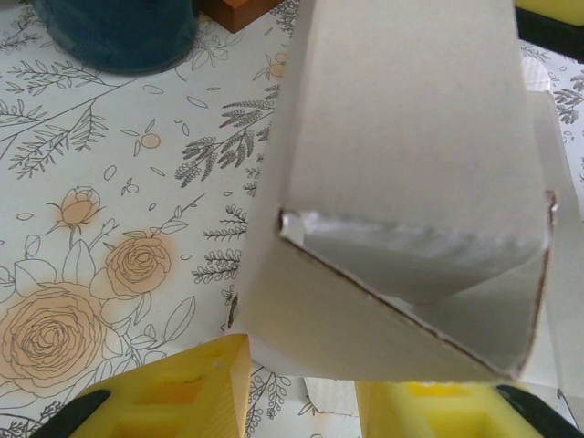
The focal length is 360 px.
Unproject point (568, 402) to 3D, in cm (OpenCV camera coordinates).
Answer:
(13.0, 8.8, 16.8)

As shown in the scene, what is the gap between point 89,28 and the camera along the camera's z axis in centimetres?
16.5

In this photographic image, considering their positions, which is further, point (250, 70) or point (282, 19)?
point (282, 19)

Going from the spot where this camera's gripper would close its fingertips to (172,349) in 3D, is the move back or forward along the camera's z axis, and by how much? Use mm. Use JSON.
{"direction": "forward", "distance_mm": 52}

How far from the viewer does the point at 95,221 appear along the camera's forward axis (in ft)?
0.53

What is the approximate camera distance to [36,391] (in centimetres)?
13.1

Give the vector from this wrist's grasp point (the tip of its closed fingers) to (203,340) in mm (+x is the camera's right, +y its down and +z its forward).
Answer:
(-40, 17, 55)

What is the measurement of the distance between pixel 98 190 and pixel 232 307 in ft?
0.28

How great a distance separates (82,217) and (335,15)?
0.491 feet

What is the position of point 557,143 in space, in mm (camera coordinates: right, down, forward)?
(178, -51, 239)

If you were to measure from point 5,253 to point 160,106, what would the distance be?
10.0 cm

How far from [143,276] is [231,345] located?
0.291 ft

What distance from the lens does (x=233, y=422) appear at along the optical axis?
7.5cm

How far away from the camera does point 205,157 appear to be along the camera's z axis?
18.4 centimetres

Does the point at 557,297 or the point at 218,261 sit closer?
the point at 218,261

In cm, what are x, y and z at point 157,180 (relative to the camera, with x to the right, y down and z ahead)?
(-6.8, -1.9, 17.4)

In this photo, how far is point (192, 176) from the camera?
0.585 feet

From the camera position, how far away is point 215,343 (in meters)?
0.09

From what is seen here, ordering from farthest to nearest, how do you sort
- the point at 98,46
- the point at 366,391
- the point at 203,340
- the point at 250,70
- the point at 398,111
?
1. the point at 250,70
2. the point at 98,46
3. the point at 203,340
4. the point at 366,391
5. the point at 398,111

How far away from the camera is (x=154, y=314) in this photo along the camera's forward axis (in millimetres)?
150

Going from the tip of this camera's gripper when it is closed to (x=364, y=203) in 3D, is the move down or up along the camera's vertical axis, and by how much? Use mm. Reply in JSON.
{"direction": "up", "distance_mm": 36}

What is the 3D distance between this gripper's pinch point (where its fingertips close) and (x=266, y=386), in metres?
0.07

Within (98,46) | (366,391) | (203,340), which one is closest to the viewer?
(366,391)

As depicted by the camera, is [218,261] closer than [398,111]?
No

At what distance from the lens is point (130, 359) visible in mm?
141

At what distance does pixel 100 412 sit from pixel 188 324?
0.310 ft

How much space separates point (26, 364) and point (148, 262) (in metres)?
0.06
